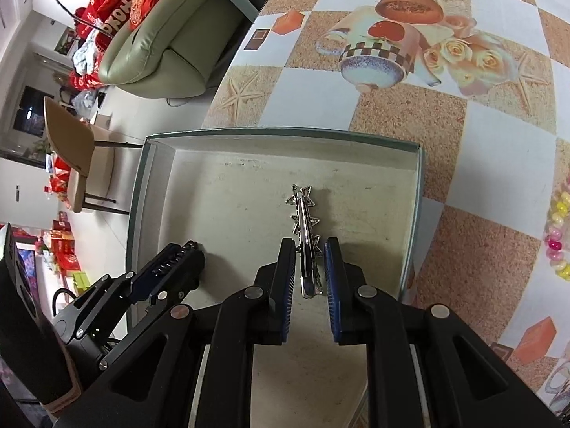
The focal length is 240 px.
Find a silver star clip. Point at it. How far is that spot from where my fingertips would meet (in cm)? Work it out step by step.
Where the fingertips would meet: at (309, 252), depth ≈ 12.9 cm
Silver star clip: at (303, 216), depth ≈ 13.5 cm
Forward = object depth − fingertip depth = 13.5 − 12.9 = 0.6 cm
Right of the fingertips ≈ -0.3 cm
Down from the fingertips ≈ -1.9 cm
Total distance = √(forward² + right² + down²) = √(0.6² + (-0.3)² + (-1.9)²) = 2.0 cm
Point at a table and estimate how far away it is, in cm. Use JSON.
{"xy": [491, 137], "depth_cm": 10.5}
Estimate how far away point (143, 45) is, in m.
0.527
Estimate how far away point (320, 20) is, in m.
0.166
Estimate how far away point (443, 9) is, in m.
0.123
